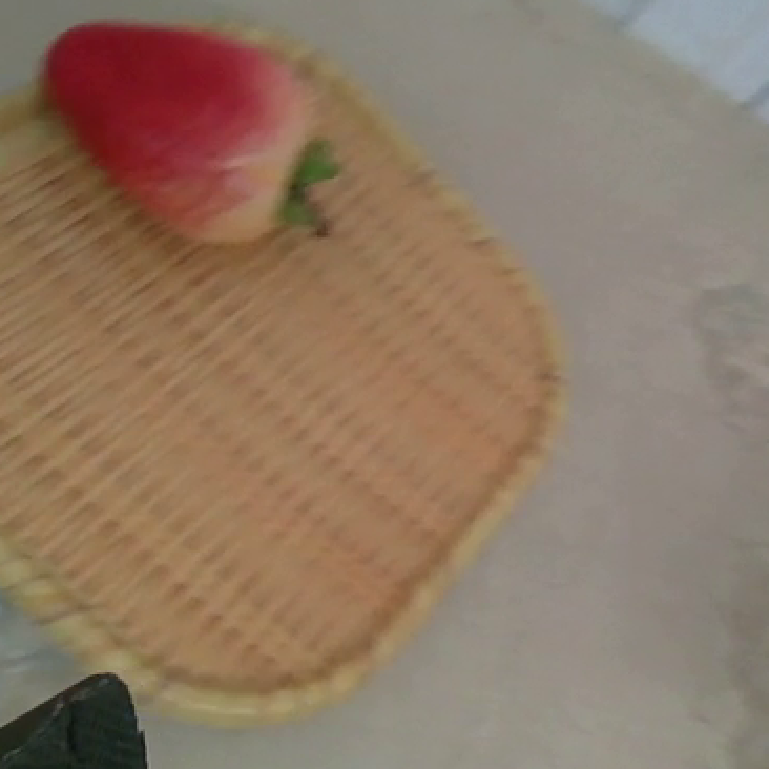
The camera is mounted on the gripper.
The red fruit width (cm)? -> 5 cm.
real length of the red fruit (cm)? -> 7 cm.
Kindly provide the distance between the tan woven tray at (225,461) and the red fruit at (192,118). I need it in cm. -> 10 cm.
